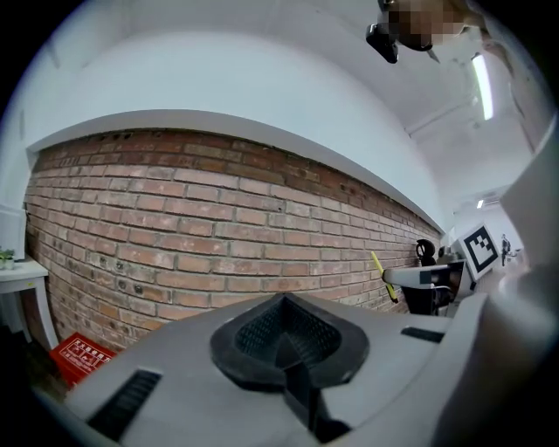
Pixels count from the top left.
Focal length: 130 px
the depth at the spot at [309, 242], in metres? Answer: The camera sees the spot at [309, 242] at a depth of 0.523 metres.
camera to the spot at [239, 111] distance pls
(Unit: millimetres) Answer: From the viewpoint of this photo, the spot at [239, 111] is 345 millimetres away.
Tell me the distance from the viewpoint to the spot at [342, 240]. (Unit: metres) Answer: From the lens, the spot at [342, 240] is about 0.589 metres away.
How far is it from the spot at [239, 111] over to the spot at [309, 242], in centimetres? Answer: distance from the spot at [239, 111] to the spot at [309, 242] is roughly 54.2 centimetres
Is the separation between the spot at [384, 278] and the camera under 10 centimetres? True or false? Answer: False
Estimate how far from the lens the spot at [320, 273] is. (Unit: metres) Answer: The camera is separated from the spot at [320, 273] by 0.517 metres.
